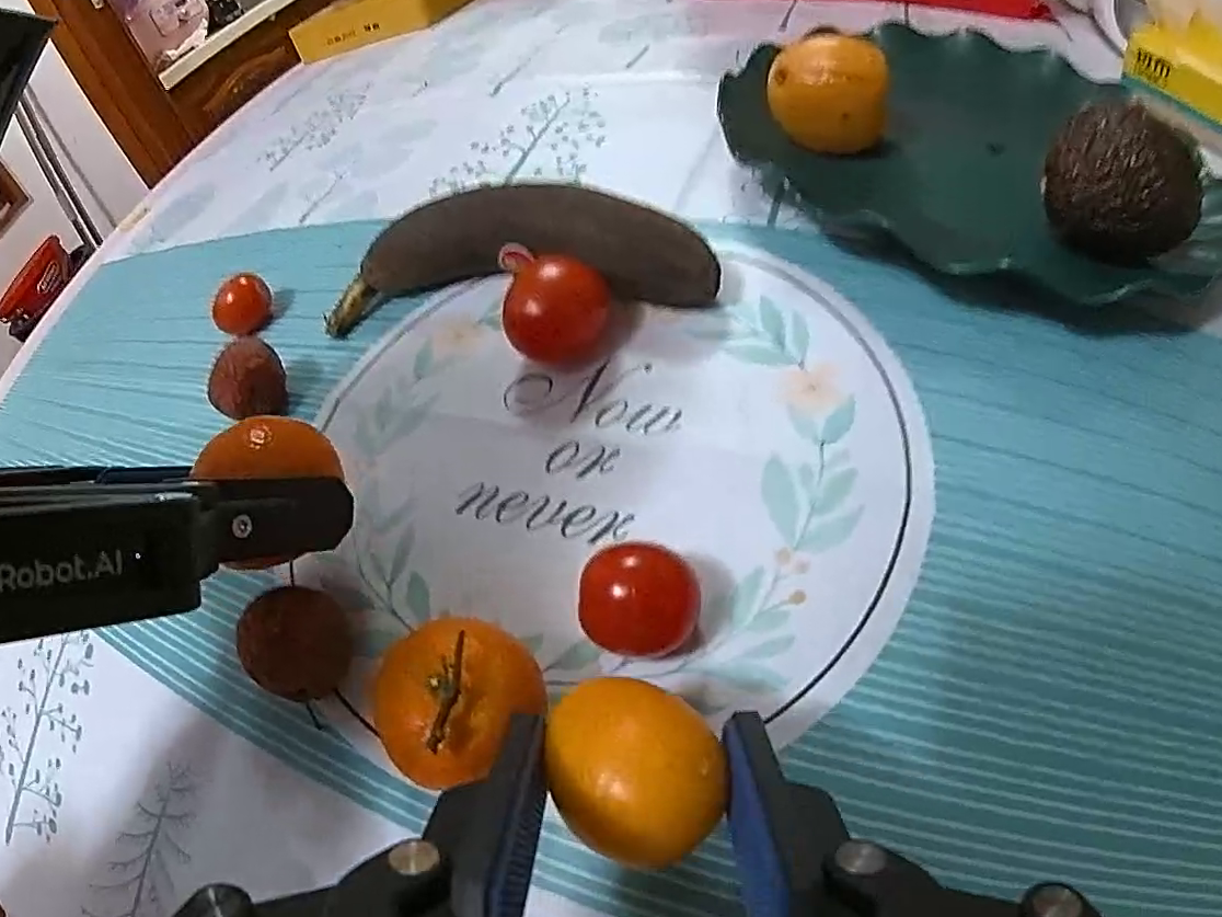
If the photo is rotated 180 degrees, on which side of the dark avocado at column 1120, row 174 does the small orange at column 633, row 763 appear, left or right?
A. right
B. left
A. right
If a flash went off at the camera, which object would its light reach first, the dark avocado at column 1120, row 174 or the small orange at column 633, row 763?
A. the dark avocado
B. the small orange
B. the small orange
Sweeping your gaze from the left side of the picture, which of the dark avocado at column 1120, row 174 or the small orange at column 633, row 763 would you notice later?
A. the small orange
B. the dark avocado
B. the dark avocado
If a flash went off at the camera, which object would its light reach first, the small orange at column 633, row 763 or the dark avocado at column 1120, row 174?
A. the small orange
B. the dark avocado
A. the small orange
